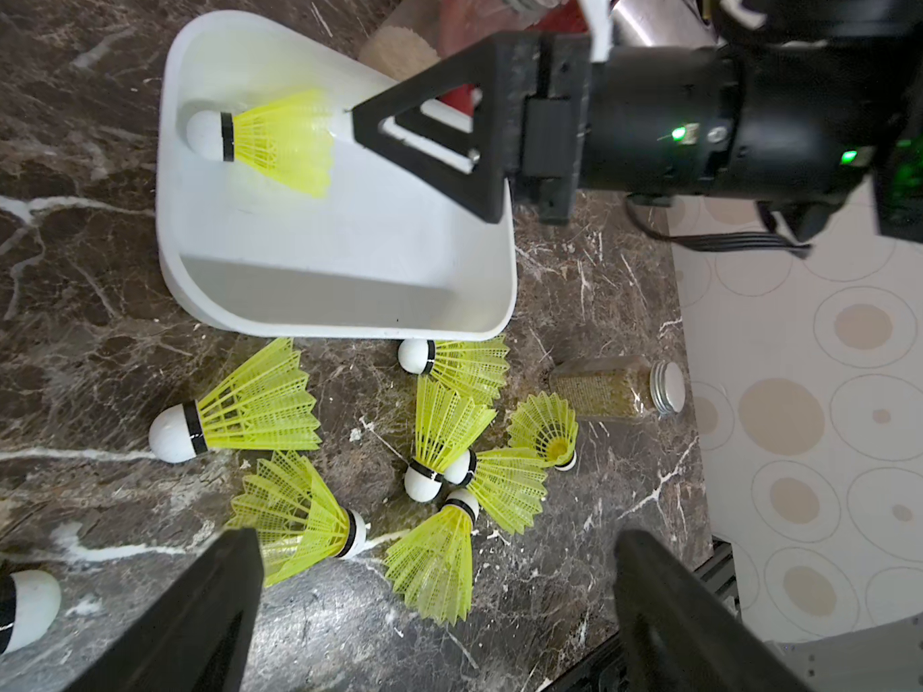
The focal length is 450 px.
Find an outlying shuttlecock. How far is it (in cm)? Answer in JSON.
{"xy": [286, 503], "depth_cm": 27.5}
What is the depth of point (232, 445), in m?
0.24
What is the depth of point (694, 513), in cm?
64.8
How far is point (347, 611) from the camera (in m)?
0.29
